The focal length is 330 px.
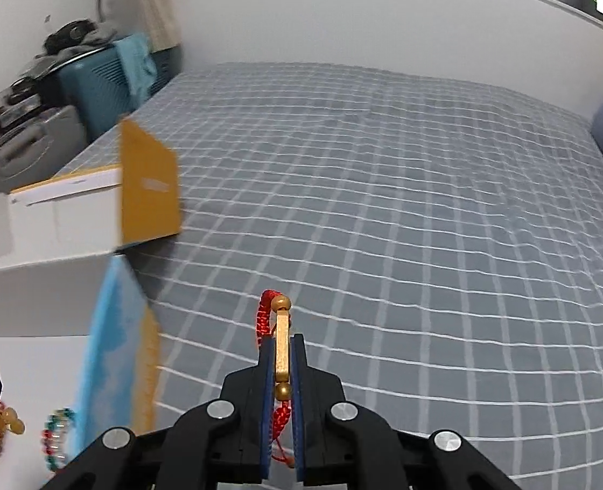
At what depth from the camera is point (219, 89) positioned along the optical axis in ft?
3.114

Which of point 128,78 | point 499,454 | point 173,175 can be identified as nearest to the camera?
point 499,454

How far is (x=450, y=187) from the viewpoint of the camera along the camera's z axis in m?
0.557

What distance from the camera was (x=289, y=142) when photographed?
2.293ft

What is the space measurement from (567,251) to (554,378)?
0.273 m

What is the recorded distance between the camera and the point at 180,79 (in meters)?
1.041

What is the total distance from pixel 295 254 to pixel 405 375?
0.671 ft

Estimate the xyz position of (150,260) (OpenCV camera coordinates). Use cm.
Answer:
(-20.6, 2.0, 42.0)

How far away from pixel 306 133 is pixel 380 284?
1.526 feet

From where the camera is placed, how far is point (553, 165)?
643 millimetres

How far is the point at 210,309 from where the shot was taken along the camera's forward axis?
1.160ft

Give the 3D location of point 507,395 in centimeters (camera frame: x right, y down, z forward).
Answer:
(20.7, 14.5, 25.7)

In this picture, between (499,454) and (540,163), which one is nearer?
(499,454)

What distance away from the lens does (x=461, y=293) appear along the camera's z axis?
367 mm

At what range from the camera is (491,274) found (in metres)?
0.390

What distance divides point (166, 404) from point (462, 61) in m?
1.179

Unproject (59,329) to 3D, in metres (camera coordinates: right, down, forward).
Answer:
(-0.286, 0.097, 0.307)

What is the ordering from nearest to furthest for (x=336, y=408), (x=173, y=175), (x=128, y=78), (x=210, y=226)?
1. (x=336, y=408)
2. (x=173, y=175)
3. (x=210, y=226)
4. (x=128, y=78)

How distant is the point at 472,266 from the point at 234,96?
2.671 feet

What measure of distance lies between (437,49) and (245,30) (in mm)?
663

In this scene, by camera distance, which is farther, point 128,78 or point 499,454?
point 128,78

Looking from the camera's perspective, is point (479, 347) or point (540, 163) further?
point (540, 163)

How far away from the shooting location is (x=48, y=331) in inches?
12.06
